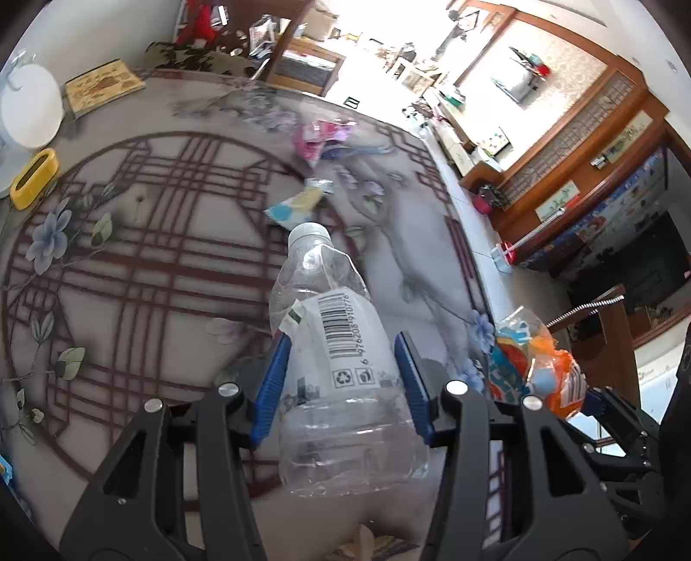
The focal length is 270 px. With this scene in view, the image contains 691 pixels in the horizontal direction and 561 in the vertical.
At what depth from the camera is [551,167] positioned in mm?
1694

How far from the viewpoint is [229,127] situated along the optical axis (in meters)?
0.327

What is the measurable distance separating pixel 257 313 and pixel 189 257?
0.085 meters

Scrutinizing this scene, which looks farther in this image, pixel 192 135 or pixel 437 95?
pixel 437 95

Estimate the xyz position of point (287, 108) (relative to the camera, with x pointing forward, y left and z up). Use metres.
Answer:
(0.413, 0.102, 0.296)

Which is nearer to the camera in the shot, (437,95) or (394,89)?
(437,95)

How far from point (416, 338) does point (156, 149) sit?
0.404 metres

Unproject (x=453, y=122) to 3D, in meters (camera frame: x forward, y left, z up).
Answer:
(2.589, -1.287, 1.747)

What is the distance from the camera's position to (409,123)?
2.669 m

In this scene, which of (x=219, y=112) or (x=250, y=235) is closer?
(x=250, y=235)

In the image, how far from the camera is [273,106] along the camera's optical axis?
39.9 centimetres

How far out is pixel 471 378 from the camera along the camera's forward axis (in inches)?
11.62

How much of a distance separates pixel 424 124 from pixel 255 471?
3.515 m

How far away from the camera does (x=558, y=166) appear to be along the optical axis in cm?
160.9

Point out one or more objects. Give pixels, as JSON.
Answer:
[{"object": "empty clear plastic bottle", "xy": [332, 345]}]

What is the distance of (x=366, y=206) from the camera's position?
36.1cm

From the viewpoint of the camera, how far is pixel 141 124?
0.260m

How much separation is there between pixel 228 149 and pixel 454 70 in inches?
172.12
